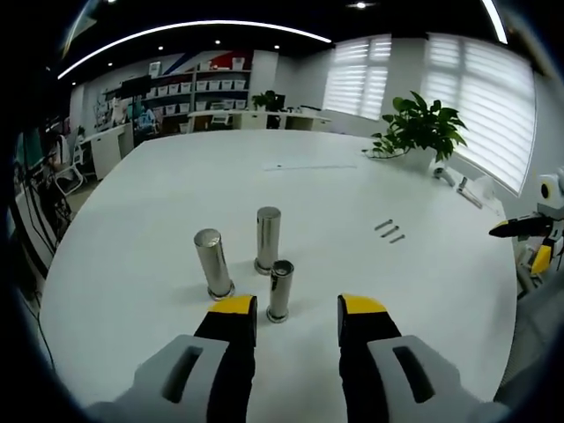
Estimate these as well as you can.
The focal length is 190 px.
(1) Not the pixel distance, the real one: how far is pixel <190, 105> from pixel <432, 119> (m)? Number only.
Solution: 4.908
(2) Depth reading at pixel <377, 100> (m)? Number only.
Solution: 2.484
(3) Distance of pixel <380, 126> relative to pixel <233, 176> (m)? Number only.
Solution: 3.009
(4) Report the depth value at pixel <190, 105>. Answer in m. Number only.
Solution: 3.517
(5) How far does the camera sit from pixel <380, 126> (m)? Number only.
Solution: 2.572
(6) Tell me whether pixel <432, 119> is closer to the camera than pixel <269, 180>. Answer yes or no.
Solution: no
